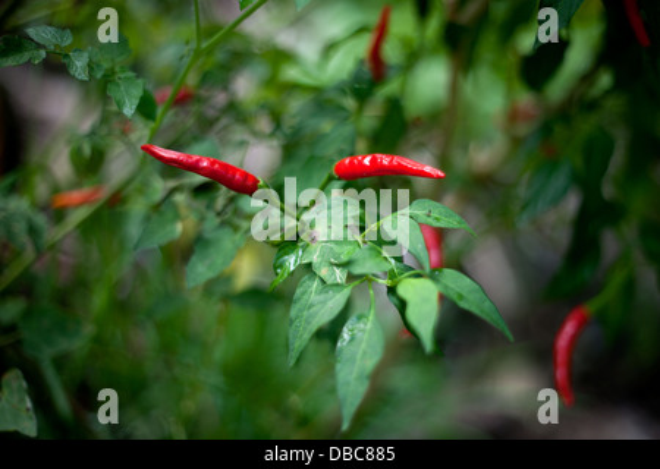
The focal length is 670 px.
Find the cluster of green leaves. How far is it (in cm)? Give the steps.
Location: (371, 270)
Opposite edges: (289, 329), (471, 232)
Span in the image = sqrt((471 - 289)^2 + (329 - 232)^2) = 206 px
True span: about 5.9 cm
Distance from the camera = focal length * true span / span in the image = 670 * 5.9 / 206 = 19.2 cm
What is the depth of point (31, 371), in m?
0.335
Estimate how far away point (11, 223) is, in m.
0.286
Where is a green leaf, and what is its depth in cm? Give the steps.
Location: (357, 361)
Opposite edges: (342, 430), (371, 305)
Span in the image = sqrt((371 - 342)^2 + (430 - 305)^2) = 128 px
True span: about 3.5 cm
Distance from the camera = focal length * true span / span in the image = 670 * 3.5 / 128 = 18.3 cm
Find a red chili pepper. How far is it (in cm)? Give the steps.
Location: (207, 169)
Opposite edges: (141, 147), (258, 185)
Span in the image = sqrt((258 - 141)^2 + (185 - 147)^2) = 123 px
True span: about 4.3 cm
Distance from the camera = focal length * true span / span in the image = 670 * 4.3 / 123 = 23.4 cm
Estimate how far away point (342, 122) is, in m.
0.279
